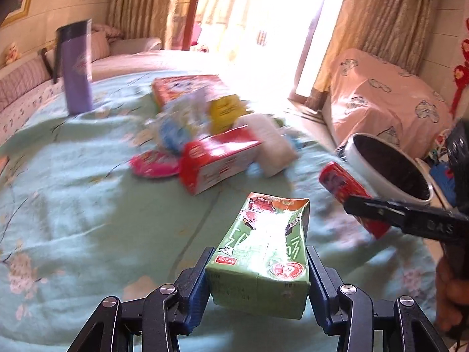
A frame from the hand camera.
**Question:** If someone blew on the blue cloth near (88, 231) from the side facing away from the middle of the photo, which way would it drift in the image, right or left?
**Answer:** right

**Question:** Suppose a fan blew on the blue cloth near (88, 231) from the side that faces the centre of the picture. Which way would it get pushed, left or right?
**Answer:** left

